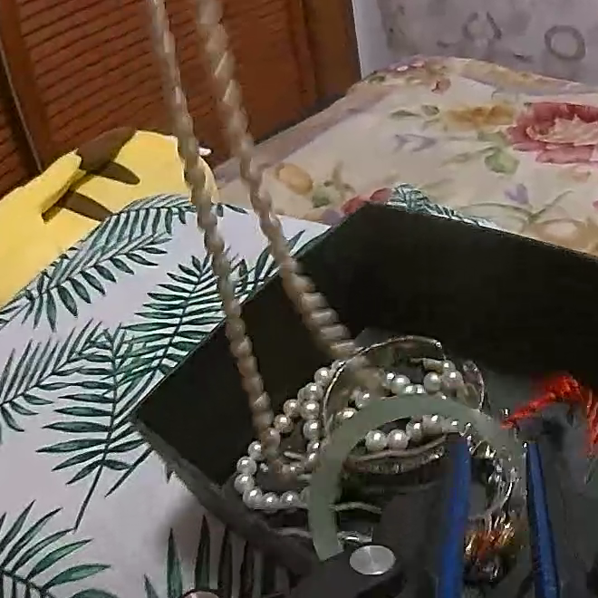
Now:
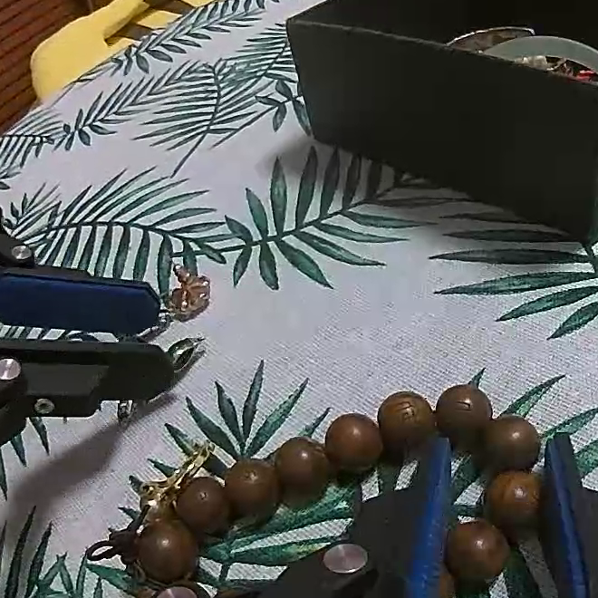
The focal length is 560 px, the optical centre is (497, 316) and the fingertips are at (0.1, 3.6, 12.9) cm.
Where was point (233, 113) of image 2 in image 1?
[127, 436]
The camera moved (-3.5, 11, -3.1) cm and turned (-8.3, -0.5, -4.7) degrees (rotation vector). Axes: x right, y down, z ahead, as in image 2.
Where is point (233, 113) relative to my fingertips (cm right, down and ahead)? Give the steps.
Match in image 1: (127, 436)
Lens distortion: too large to triangulate
Depth by eye: about 24.2 cm
Right of the camera: about -13.1 cm
Down from the camera: about -10.1 cm
Offset = (right, down, depth) - fingertips = (-13.1, -10.1, 24.2) - (0.1, 3.6, 12.9) = (-13.2, -13.7, 11.3) cm
Is that point where the fingertips would close? no
